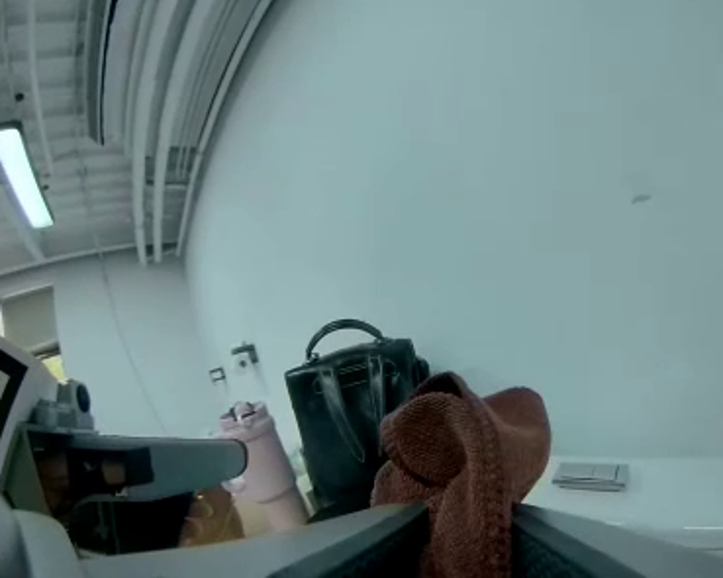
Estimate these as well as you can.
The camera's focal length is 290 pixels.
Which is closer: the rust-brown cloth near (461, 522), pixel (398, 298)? the rust-brown cloth near (461, 522)
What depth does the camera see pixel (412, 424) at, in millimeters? about 102 millimeters
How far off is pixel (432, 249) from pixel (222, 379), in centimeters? about 224.6 centimeters
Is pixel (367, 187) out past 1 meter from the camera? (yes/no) no
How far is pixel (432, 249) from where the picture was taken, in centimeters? about 59.1 centimeters
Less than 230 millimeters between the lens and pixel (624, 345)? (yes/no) no
